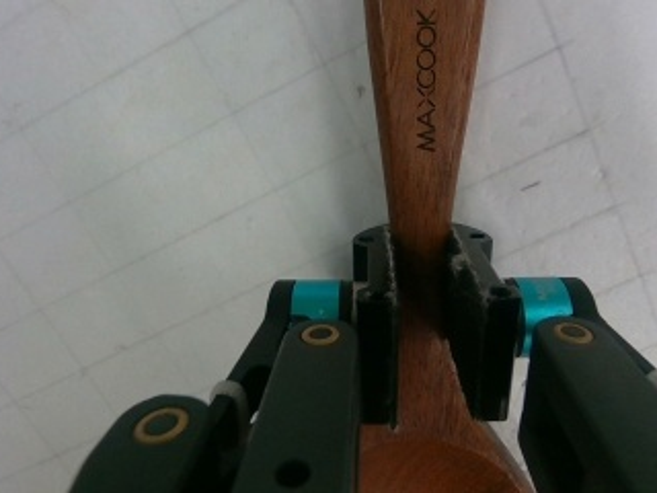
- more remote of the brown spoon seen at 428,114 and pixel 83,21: pixel 83,21
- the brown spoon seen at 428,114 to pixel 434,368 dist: 50 mm
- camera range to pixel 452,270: 80 mm
